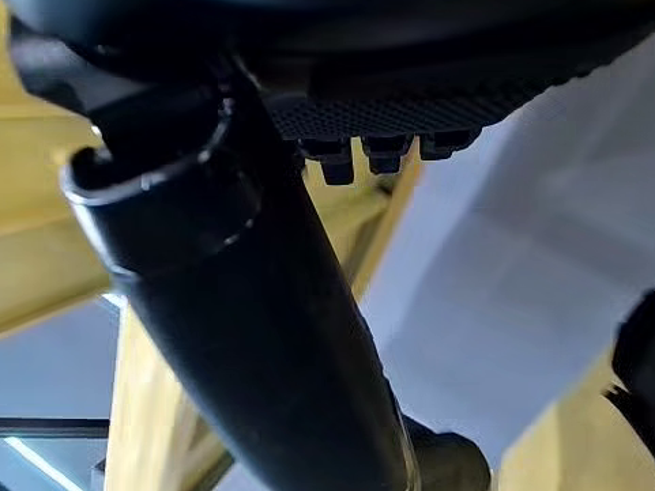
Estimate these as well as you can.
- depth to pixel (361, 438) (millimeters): 72
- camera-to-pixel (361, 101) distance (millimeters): 65
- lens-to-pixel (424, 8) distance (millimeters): 50
